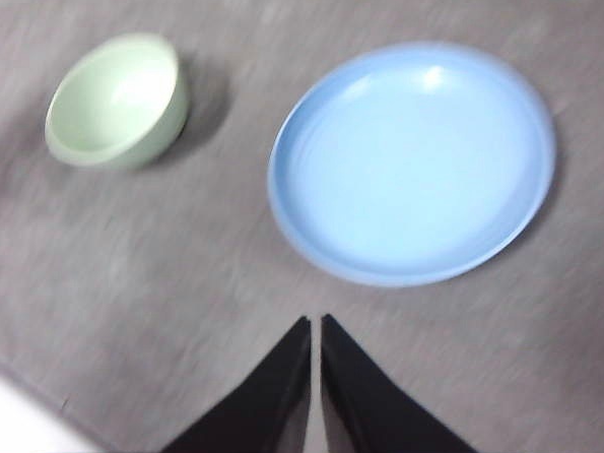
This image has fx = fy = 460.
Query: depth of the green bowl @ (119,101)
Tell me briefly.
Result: 486 mm or so.
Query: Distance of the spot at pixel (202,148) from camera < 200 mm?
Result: Nope
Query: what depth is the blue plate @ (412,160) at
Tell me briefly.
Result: Somewhere near 348 mm.
